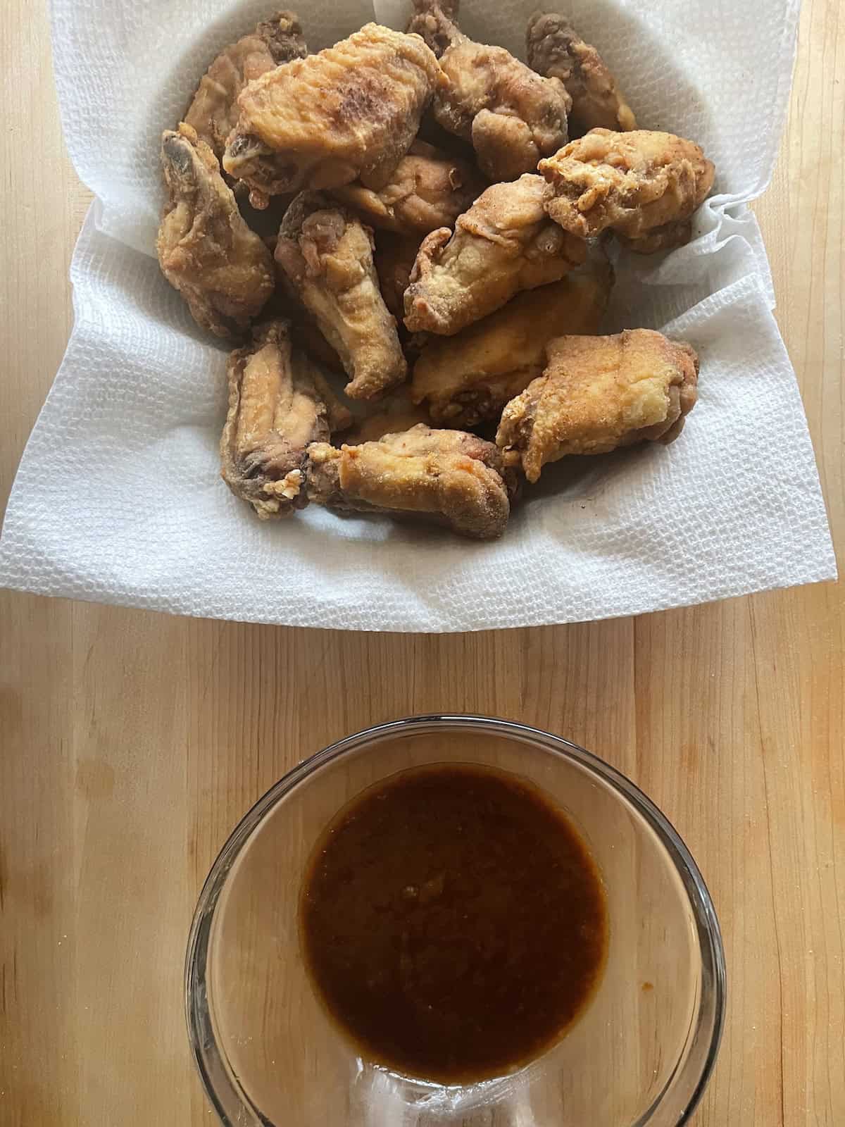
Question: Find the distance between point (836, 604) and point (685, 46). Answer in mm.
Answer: Looks like 210 mm.

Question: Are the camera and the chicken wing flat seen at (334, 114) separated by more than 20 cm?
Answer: yes

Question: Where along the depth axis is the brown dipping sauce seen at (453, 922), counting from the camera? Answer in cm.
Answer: Close to 45 cm.

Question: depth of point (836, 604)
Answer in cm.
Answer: Maybe 50 cm.

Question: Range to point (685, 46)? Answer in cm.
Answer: The depth is 46 cm.

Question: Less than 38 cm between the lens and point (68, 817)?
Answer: no

